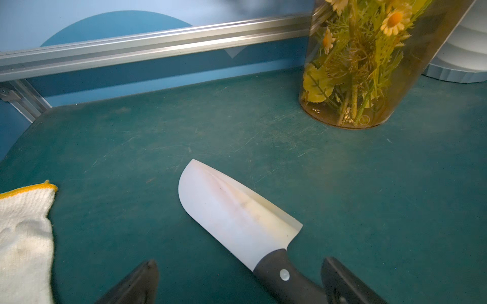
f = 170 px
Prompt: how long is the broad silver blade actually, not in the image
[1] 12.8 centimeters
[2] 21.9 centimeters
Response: [1] 12.8 centimeters

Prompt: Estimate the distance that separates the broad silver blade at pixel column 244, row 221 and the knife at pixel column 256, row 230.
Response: 1.4 centimeters

